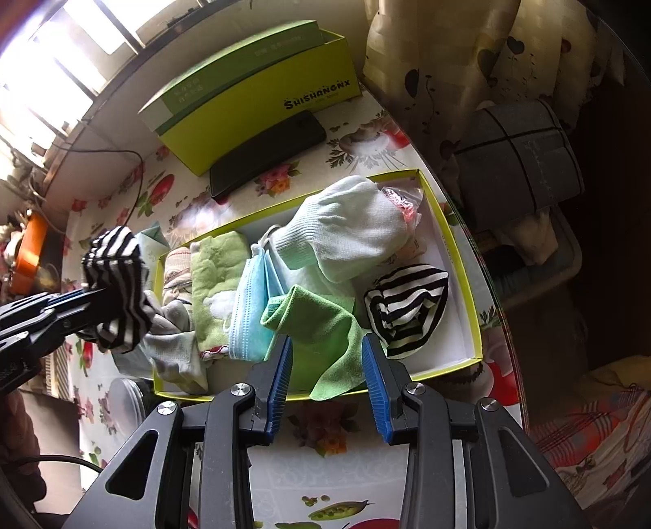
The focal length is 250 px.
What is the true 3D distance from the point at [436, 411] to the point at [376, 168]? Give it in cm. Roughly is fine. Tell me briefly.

23 centimeters or so.

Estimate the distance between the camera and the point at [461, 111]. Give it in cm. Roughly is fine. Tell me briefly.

I'd estimate 25 centimeters.

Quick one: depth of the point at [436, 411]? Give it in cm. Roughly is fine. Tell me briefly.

That's 7 centimeters.

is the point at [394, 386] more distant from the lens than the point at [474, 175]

no

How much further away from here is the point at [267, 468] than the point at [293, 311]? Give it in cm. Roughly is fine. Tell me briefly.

3 centimeters.

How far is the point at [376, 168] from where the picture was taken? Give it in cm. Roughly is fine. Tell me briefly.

Maybe 23 centimeters.

